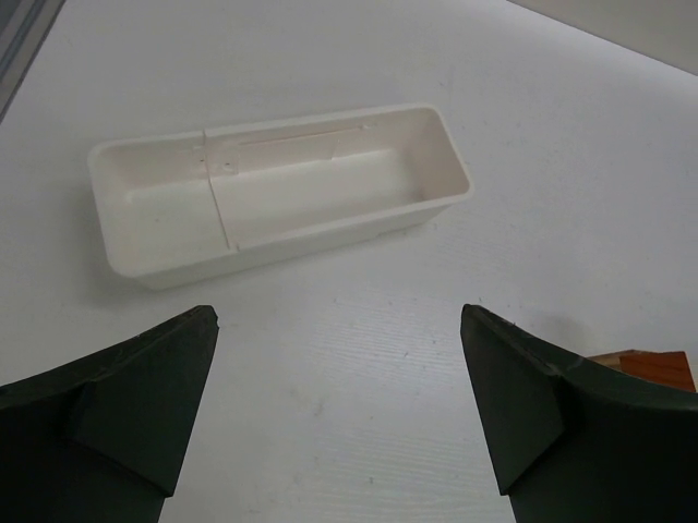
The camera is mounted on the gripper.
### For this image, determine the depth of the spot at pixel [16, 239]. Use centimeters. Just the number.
30.5

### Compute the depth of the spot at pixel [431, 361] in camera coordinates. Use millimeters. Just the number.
362

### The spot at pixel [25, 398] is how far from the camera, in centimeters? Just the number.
7.0

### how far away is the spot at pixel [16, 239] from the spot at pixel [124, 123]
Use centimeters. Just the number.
12.4

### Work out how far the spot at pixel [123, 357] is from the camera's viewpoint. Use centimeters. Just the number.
9.6

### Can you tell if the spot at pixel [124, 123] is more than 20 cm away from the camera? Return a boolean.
True

